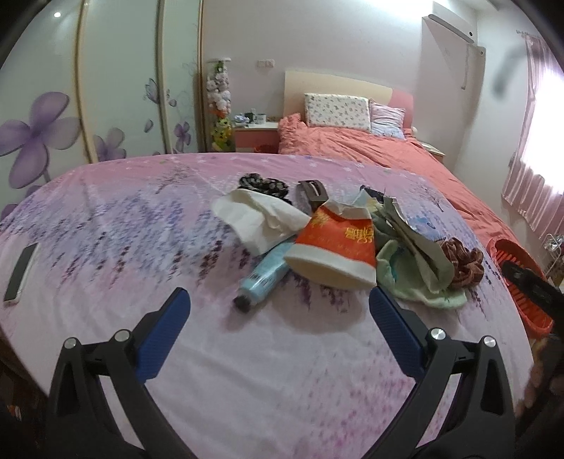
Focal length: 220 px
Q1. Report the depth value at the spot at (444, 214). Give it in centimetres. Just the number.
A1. 34.5

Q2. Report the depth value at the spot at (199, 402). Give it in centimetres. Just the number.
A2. 11.8

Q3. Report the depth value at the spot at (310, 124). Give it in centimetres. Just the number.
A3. 180.6

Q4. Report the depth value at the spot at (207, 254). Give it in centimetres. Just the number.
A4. 24.1

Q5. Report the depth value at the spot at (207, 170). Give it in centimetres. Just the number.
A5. 42.1

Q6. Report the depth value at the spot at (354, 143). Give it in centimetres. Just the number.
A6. 154.2

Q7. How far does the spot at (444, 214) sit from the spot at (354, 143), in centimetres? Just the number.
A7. 138.6

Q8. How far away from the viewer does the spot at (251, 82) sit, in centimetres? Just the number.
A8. 182.7

